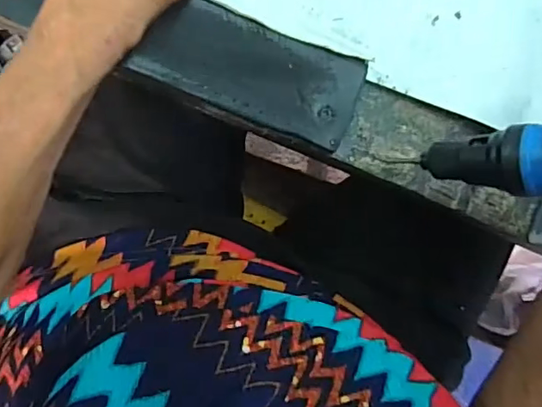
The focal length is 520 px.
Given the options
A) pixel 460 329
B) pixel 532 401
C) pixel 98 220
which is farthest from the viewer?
pixel 460 329

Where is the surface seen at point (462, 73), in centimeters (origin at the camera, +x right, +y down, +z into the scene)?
(11.7, -8.2, 32.9)

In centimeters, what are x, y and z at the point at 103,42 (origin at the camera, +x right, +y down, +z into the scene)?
(-7.9, -7.6, 22.9)

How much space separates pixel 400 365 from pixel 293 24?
20.4cm

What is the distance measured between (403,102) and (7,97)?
232mm

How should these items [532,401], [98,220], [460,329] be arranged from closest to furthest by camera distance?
[532,401], [98,220], [460,329]

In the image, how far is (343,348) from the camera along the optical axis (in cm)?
31.0

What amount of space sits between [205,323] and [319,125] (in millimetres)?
129

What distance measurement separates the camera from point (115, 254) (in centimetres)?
34.7

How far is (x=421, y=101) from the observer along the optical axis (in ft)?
1.066

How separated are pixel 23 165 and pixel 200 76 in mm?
109

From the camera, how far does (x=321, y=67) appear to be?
0.992ft

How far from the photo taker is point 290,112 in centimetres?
30.1

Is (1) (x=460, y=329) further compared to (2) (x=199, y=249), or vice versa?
(1) (x=460, y=329)

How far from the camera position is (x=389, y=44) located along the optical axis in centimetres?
31.9

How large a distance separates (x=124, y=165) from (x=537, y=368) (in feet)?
0.880

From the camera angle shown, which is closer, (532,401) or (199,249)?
(532,401)

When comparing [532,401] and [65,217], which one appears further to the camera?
[65,217]

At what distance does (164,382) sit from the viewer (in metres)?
0.254

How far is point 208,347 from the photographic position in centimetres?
28.0

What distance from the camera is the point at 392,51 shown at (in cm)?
31.9

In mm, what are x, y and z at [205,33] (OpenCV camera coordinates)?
(-38, -97, 283)

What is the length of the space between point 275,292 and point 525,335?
0.137 meters
